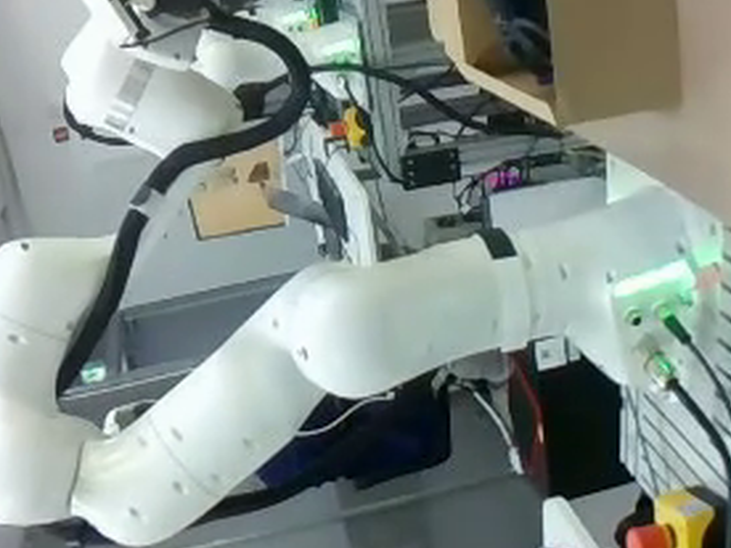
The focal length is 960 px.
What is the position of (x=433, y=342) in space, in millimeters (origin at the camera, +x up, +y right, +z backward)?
(-60, 60, -836)

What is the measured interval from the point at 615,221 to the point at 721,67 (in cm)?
38.5

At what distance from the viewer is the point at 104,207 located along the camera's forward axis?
20.058 ft

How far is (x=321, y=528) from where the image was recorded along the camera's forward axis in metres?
4.171

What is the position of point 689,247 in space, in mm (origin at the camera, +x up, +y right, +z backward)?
(27, 303, -855)

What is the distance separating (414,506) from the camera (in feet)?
13.874

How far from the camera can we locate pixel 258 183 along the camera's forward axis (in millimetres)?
3540

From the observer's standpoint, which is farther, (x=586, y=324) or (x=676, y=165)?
(x=586, y=324)

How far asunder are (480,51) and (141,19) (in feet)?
1.046

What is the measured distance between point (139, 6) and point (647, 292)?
536 millimetres

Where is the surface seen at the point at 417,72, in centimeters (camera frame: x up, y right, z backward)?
(52.6, 13.3, -244.2)

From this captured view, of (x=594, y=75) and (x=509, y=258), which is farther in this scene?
(x=509, y=258)

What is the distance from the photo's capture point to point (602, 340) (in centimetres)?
88.7

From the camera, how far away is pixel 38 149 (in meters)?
5.956

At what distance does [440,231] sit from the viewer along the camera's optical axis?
2808mm

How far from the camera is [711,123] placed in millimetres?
539

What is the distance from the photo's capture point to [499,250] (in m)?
0.873

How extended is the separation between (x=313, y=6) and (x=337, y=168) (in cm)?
49.7

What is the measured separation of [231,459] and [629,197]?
46.3 cm

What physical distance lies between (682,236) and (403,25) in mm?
2059
